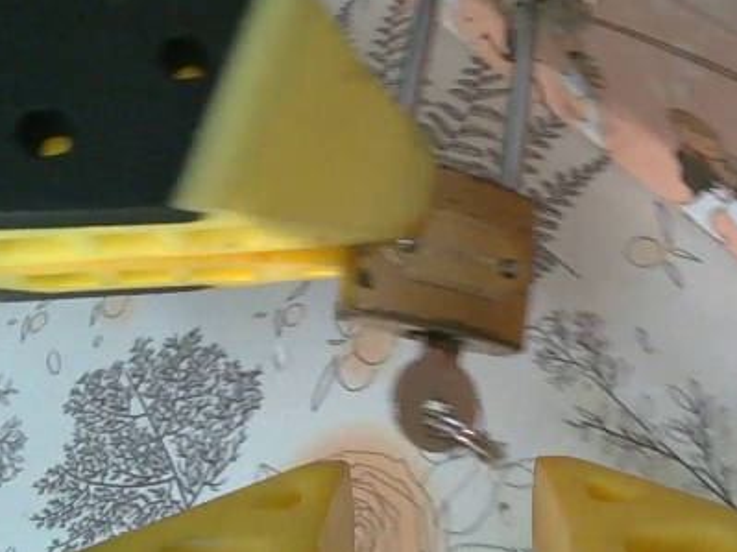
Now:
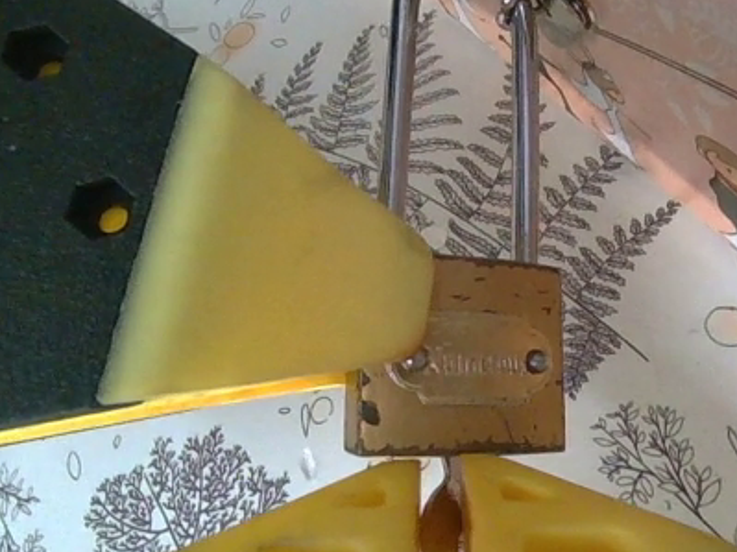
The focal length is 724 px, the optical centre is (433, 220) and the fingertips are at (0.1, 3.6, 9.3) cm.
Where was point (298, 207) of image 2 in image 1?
[335, 91]
